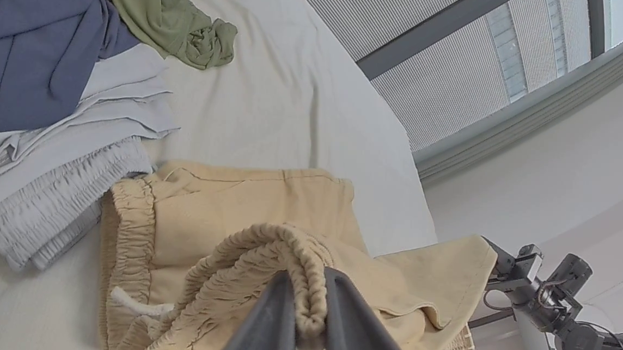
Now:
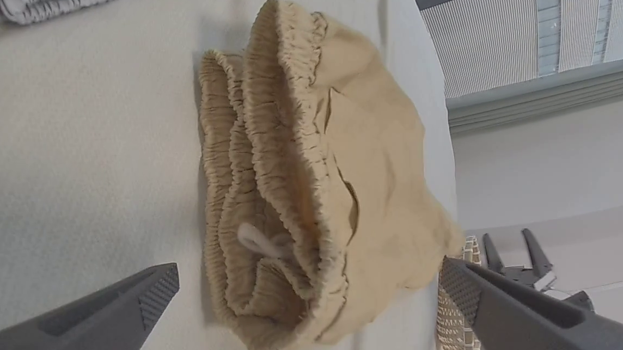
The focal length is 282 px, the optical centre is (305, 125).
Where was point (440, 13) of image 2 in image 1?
[402, 71]
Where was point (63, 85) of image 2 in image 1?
[76, 288]
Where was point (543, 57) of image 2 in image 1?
[510, 81]
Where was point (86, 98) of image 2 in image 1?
[89, 292]
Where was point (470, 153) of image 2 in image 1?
[462, 191]
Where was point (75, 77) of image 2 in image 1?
[81, 282]
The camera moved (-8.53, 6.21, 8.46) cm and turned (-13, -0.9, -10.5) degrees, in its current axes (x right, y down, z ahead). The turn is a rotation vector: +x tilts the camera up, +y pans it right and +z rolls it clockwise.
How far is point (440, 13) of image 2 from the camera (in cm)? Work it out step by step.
Match in image 1: (402, 71)
Lens distortion: too large to triangulate
Depth by eye ≈ 149.1 cm
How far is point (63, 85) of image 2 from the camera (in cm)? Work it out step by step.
Match in image 1: (76, 288)
Lens distortion: too large to triangulate
Depth by eye ≈ 8.2 cm
